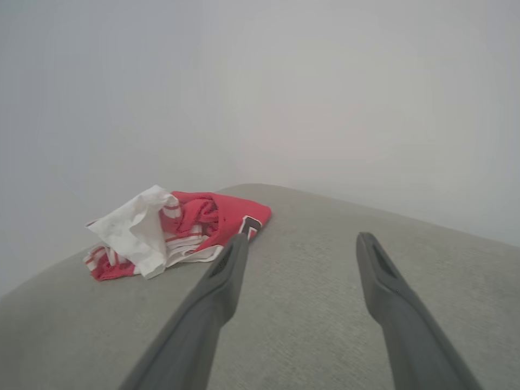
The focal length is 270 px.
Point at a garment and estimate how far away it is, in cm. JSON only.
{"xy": [168, 229], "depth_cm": 33.0}
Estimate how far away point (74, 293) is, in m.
0.330
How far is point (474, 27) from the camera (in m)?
0.370
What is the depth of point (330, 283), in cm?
28.2
